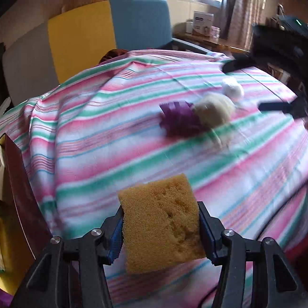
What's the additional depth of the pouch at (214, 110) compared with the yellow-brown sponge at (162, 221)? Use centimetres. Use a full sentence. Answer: The depth gap between the yellow-brown sponge at (162, 221) and the farther pouch at (214, 110) is 9.1 centimetres.
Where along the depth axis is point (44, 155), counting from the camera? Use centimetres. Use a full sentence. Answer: The image puts point (44, 155) at a depth of 17.7 centimetres.
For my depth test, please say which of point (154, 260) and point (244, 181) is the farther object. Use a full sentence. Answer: Out of point (154, 260) and point (244, 181), the one further from the camera is point (244, 181).
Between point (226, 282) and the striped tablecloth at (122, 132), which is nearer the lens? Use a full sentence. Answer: Between point (226, 282) and the striped tablecloth at (122, 132), the nearer to the camera turns out to be point (226, 282).
